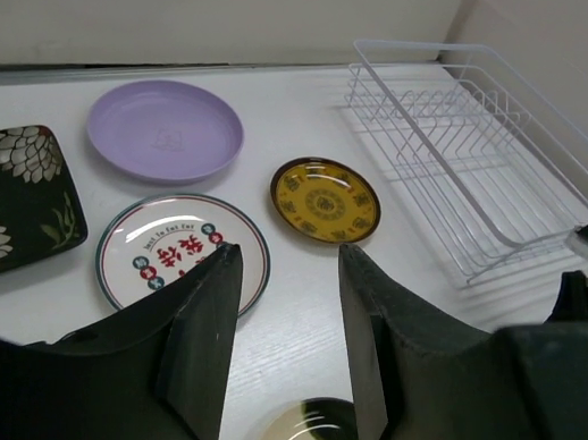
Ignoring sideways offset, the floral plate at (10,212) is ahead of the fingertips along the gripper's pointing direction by 0.20 m.
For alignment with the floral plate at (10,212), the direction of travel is left.
